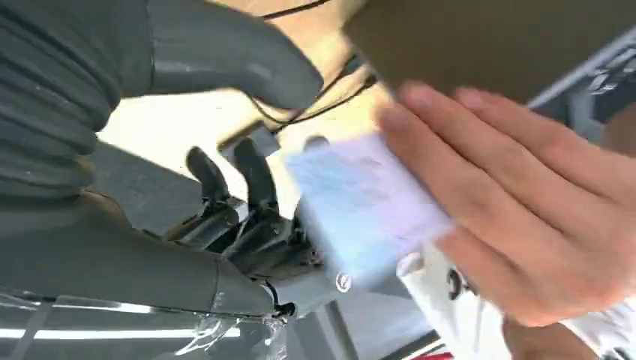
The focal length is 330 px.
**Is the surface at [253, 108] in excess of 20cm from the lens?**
Yes

